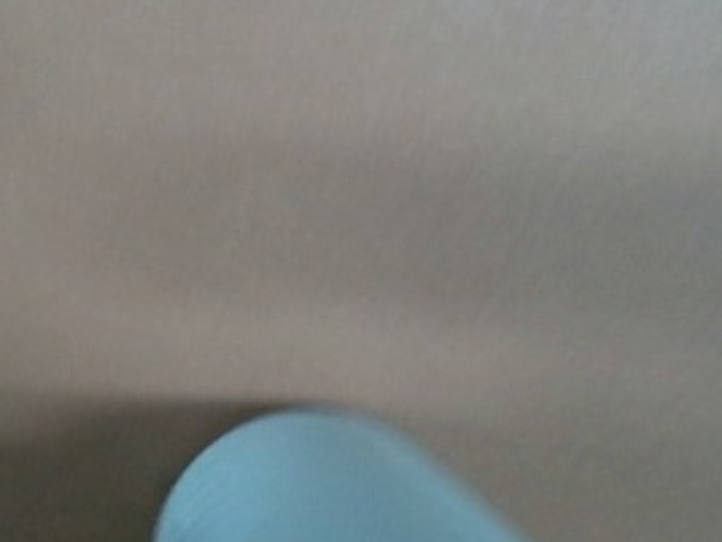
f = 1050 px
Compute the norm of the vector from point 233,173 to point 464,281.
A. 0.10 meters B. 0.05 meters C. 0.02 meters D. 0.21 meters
B.
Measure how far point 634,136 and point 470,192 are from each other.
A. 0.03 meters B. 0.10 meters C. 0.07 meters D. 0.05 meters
A.
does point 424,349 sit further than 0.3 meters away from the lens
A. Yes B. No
B.
